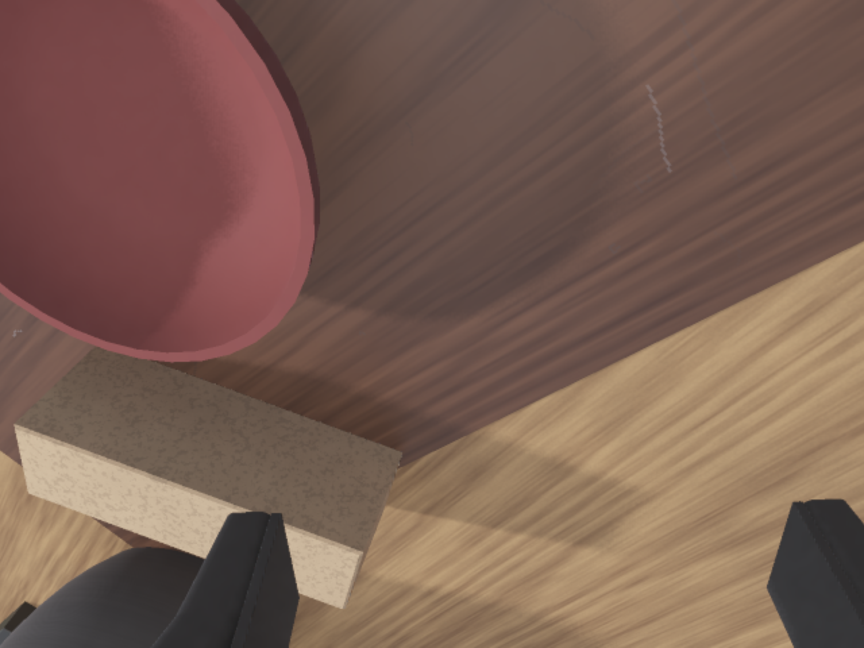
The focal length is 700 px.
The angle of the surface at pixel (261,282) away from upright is 35 deg.
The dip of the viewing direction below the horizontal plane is 51 deg.
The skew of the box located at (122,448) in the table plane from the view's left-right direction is 14 deg.
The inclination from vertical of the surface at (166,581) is 21 deg.
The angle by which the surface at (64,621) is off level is 84 deg.
